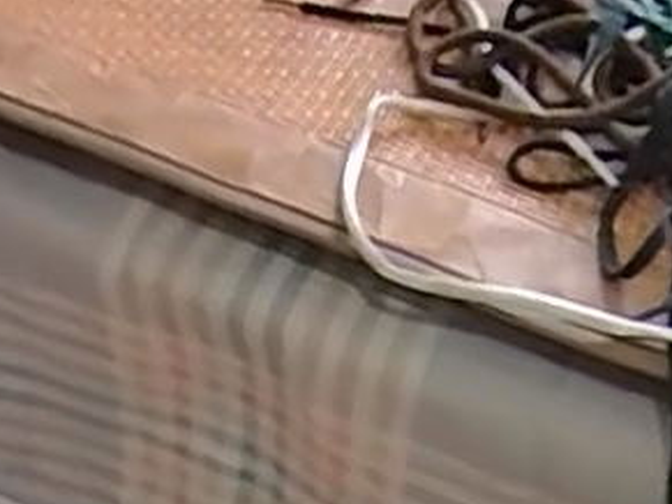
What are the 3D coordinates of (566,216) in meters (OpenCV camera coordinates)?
(0.085, -0.013, 0.486)

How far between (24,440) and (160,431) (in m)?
0.070

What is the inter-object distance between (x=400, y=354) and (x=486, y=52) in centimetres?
15.5

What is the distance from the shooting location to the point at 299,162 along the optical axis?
487 mm

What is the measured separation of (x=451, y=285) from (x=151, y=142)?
12.8 cm

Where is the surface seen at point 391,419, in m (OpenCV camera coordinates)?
(0.019, 0.058, 0.456)

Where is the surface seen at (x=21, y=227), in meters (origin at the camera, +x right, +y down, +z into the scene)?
(-0.118, -0.009, 0.495)

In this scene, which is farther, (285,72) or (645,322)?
(285,72)

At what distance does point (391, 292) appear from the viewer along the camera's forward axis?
45.7 cm

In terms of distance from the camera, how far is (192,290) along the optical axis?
0.476 meters

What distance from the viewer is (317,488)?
0.500 metres

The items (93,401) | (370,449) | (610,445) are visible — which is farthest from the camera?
(93,401)

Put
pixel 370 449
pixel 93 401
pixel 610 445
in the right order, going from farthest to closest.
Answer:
pixel 93 401 → pixel 370 449 → pixel 610 445

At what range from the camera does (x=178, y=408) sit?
0.524m

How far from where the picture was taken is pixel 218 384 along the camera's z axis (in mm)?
505

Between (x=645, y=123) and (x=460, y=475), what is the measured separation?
0.151 meters

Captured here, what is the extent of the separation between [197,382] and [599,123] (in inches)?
7.26

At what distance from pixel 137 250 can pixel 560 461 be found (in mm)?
167

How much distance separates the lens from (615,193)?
0.491 metres

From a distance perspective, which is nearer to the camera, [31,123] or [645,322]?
[645,322]

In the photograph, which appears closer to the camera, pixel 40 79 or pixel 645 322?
pixel 645 322

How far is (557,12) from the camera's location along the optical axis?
1.819 feet

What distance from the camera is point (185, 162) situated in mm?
479
